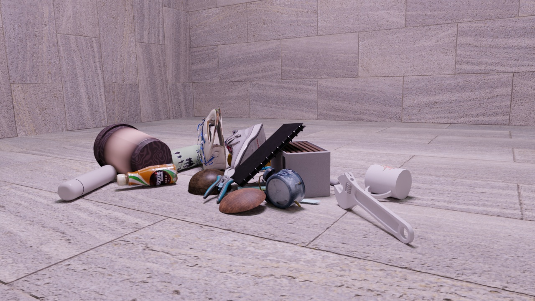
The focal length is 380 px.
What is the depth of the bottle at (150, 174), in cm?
111.7
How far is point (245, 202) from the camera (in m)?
0.882
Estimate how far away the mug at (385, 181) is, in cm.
96.5
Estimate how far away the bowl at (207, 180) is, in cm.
107.0
